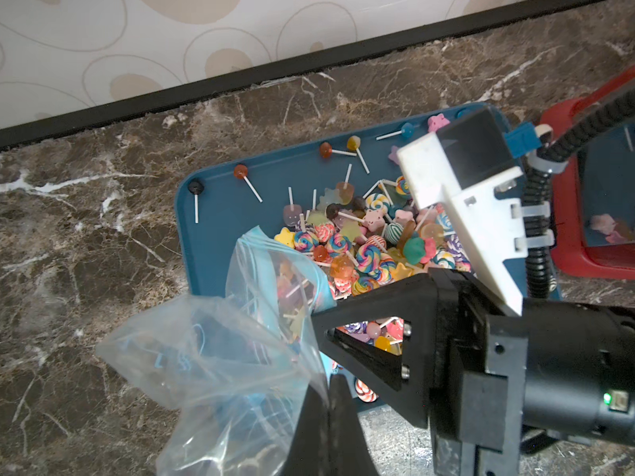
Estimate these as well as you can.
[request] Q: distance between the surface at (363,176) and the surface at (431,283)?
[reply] 18.4 cm
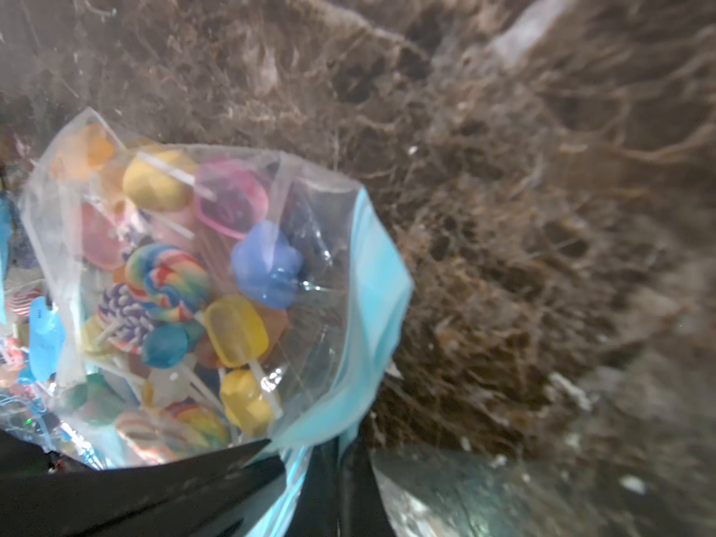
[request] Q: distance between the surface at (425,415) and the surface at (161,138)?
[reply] 12.7 cm
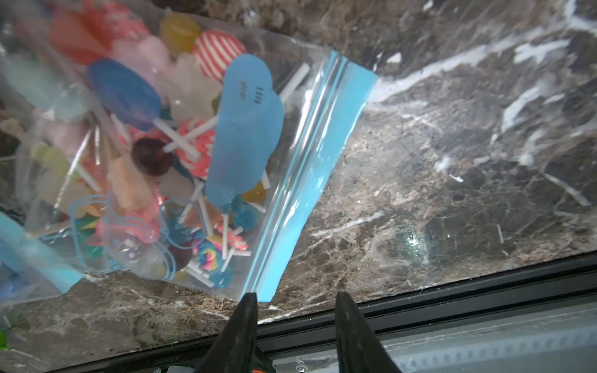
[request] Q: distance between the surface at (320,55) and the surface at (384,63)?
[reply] 2.8 cm
